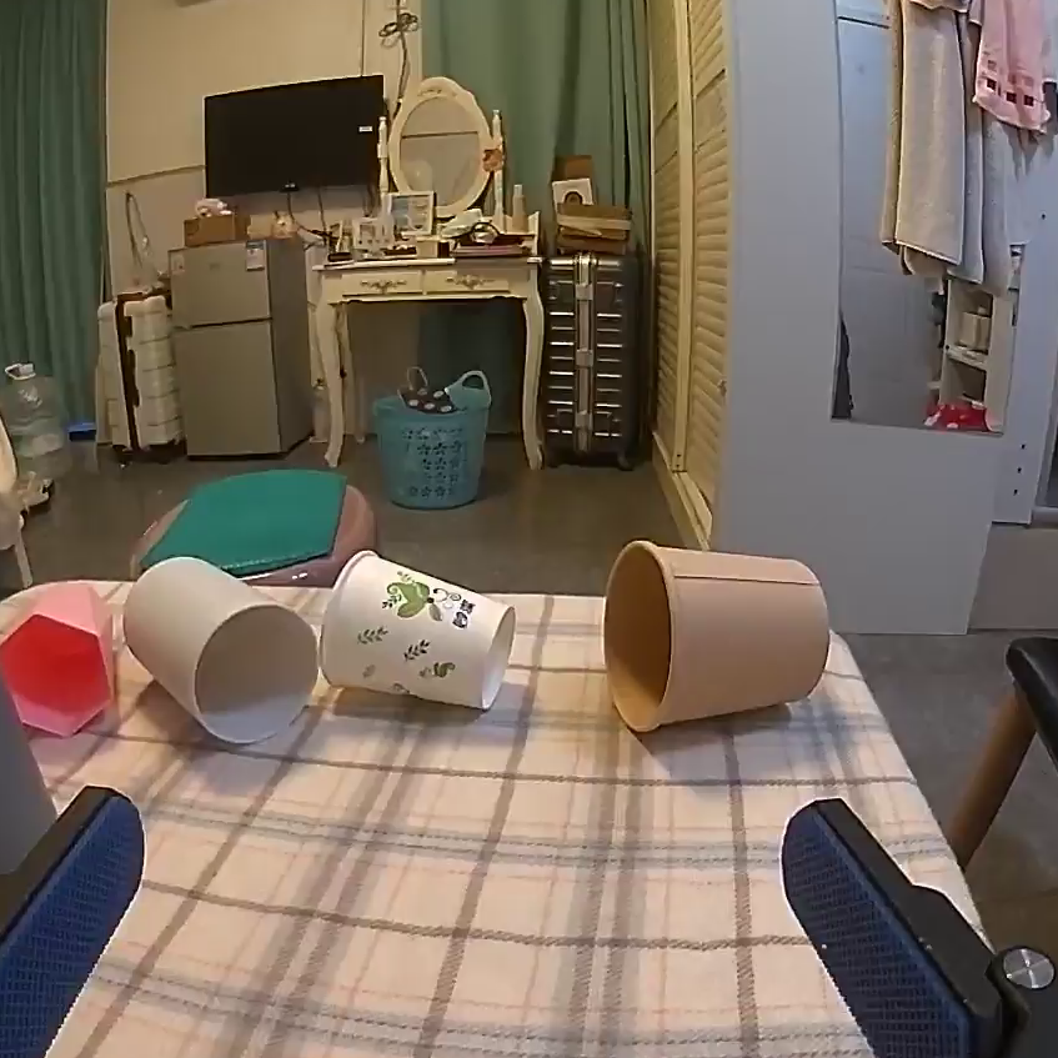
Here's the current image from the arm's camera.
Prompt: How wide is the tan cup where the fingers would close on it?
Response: Around 3.0 inches.

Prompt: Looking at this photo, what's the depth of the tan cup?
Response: Around 12.8 inches.

